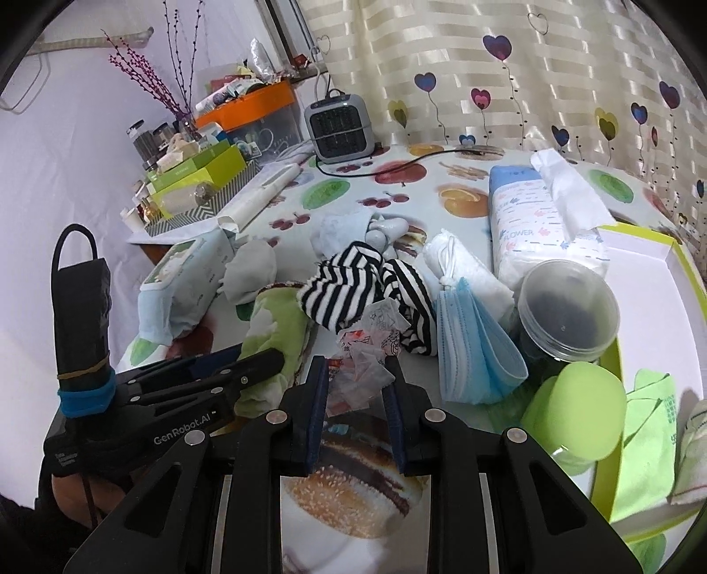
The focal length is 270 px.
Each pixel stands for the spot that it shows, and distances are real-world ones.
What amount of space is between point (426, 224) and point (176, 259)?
29.7cm

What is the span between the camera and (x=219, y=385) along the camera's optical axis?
0.444 ft

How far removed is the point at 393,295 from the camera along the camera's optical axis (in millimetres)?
193

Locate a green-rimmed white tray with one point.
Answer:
(654, 300)

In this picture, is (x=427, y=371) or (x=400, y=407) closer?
(x=400, y=407)

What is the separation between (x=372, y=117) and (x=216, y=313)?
0.543 meters

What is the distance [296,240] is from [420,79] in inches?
17.65

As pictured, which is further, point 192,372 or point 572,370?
point 192,372

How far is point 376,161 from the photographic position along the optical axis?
45.4 centimetres

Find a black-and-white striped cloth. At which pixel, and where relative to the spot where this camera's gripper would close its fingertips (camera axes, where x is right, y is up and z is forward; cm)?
(353, 282), offset (0.0, 4.7, 7.0)

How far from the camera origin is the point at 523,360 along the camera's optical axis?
135mm

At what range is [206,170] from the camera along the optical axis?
1.666 feet

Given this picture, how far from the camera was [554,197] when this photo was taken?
15.4cm

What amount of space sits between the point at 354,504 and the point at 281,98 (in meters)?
0.833

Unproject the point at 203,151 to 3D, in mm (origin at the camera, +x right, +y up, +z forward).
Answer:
(-359, 350, 518)

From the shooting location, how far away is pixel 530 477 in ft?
0.153

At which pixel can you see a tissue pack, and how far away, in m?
[535,220], 0.153 m

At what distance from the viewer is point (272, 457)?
63mm

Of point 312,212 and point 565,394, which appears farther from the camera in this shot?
point 312,212

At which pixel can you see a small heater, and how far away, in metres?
[340,127], 0.435 metres

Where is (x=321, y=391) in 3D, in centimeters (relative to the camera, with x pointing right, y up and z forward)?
(-1.1, -3.5, 9.6)
